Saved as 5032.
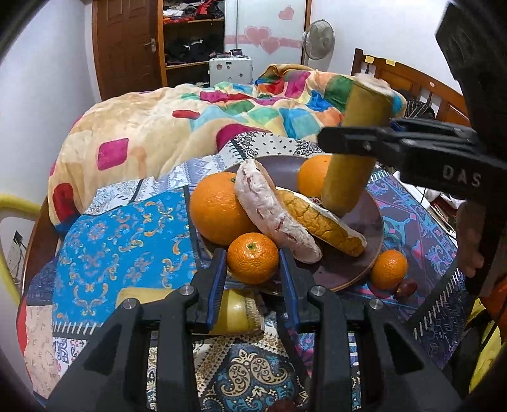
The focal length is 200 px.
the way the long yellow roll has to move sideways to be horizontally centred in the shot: left.
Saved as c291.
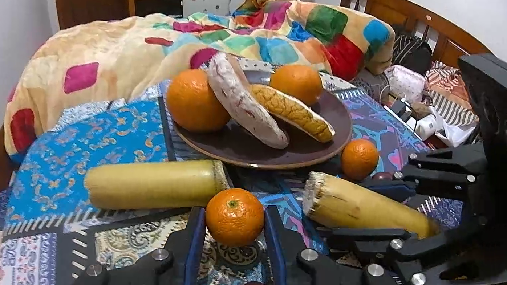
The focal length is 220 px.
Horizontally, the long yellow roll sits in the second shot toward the left.
